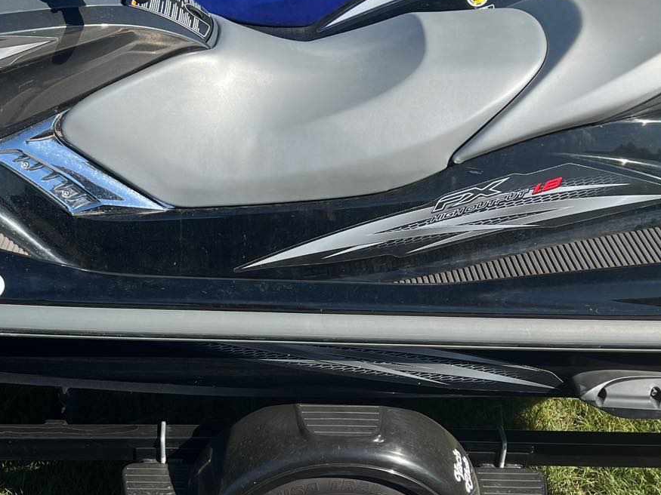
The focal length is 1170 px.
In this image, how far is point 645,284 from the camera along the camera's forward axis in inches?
104

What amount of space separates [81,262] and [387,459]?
82 cm

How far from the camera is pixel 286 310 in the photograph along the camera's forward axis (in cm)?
263

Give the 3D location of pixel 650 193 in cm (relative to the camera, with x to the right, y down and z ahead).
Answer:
(71, -12, 269)

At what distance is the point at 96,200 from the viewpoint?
2569mm

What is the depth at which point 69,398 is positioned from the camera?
9.77 feet

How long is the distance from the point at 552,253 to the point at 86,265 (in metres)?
1.05

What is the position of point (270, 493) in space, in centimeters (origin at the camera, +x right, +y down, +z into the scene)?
(-14, 56, 266)

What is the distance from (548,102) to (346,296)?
61 centimetres

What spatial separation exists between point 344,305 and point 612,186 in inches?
25.6

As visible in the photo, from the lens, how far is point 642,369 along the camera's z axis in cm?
274

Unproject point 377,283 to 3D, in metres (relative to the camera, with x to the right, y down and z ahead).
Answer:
(0.10, 0.08, 2.65)

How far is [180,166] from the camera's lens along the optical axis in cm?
256

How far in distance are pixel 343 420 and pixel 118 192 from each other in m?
0.74

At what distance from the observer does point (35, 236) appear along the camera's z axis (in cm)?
257

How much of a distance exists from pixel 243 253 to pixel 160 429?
1.79 ft

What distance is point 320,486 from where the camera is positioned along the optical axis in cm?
267

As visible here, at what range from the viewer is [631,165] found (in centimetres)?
267
